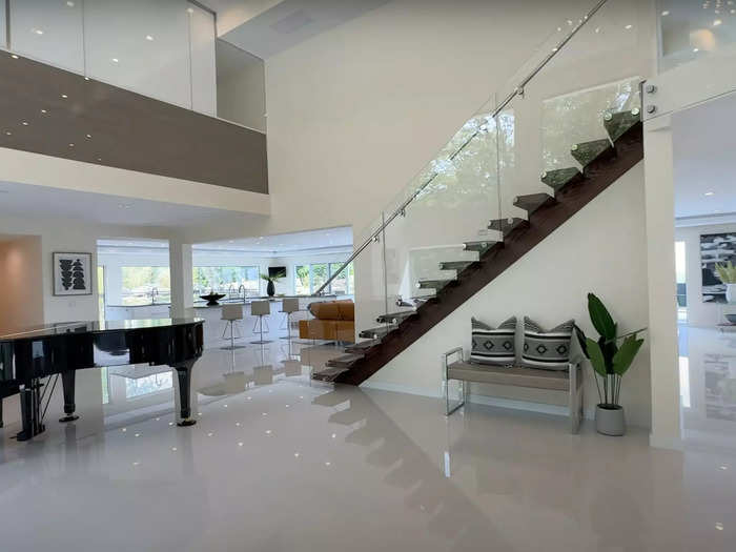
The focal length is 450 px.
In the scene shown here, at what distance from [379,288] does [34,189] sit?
403 cm

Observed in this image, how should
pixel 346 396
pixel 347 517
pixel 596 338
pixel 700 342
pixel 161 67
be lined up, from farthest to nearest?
pixel 700 342
pixel 161 67
pixel 346 396
pixel 596 338
pixel 347 517

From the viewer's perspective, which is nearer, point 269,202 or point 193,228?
point 269,202

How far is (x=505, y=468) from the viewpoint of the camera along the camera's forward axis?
10.8 ft

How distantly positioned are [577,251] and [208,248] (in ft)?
36.3

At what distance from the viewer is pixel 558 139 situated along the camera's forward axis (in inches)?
173

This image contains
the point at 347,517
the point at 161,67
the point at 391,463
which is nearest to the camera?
the point at 347,517

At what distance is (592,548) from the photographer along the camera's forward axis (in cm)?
230

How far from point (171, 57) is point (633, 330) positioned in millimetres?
6983

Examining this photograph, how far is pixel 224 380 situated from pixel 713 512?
5.64m

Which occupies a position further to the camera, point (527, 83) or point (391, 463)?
point (527, 83)

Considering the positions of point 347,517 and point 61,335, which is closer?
point 347,517

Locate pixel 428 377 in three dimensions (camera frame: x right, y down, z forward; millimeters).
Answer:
(729, 1230, 5438)

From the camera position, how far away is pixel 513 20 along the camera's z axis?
210 inches

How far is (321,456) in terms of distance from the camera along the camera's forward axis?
11.8ft

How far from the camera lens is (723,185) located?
20.7 ft

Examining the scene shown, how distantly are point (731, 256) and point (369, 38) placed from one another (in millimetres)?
9736

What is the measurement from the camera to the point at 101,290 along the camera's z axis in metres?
12.5

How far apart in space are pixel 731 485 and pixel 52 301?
9.05 metres

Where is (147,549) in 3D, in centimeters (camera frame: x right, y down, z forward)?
(-116, 145, 238)

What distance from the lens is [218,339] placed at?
1002 centimetres

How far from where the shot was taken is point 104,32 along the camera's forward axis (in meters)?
5.93

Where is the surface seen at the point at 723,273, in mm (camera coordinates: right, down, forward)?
(7816, -46, 9898)
